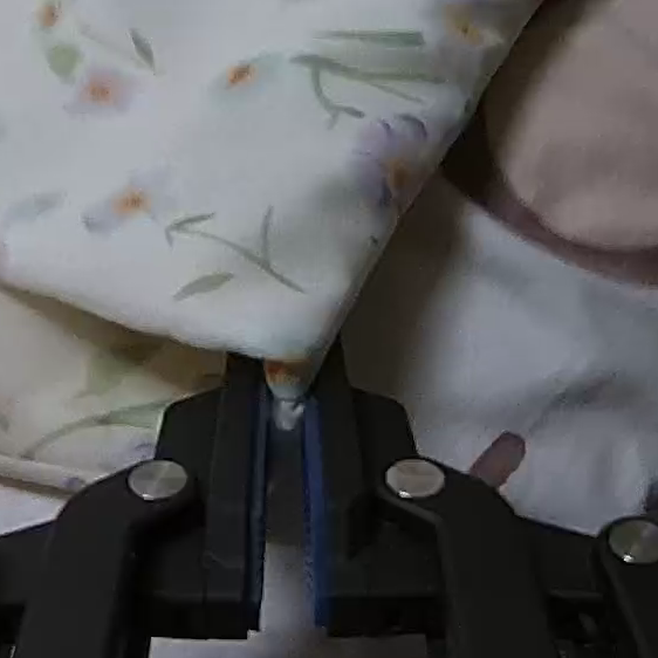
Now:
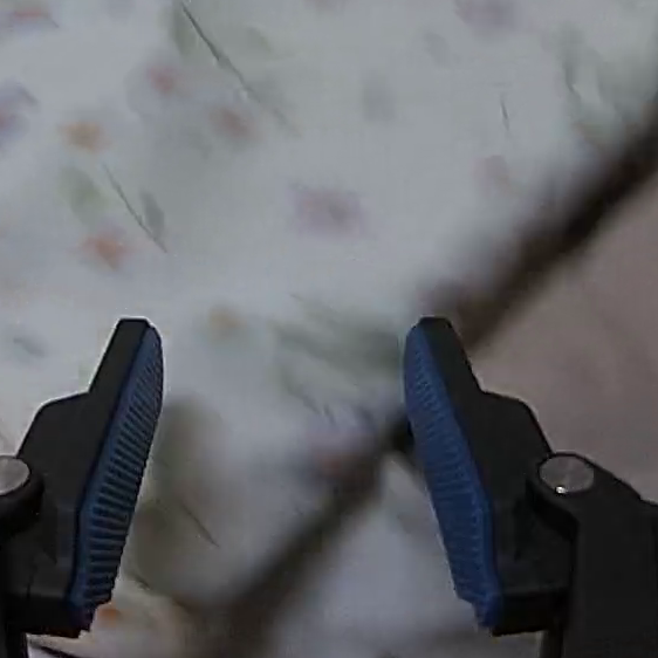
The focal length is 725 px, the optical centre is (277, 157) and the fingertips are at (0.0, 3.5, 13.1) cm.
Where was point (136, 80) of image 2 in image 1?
out of view
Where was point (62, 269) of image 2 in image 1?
[60, 128]
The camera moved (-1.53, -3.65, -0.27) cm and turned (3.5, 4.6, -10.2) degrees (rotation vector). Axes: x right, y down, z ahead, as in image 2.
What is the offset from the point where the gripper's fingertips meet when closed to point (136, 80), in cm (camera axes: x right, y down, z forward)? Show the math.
Match in image 1: out of view, so can't triangulate
Depth ~ 20.2 cm
Right of the camera = (x - centre x) * depth / focal length = (136 - 277) * 20.2 / 725 = -3.9 cm
Down from the camera = (y - centre y) * depth / focal length = (80 - 157) * 20.2 / 725 = -2.1 cm
From the fingertips = (right, down, depth) - fingertips = (-3.9, -2.1, 20.2) - (0.0, 3.5, 13.1) = (-3.9, -5.6, 7.1) cm
Is that point where the fingertips would close? no
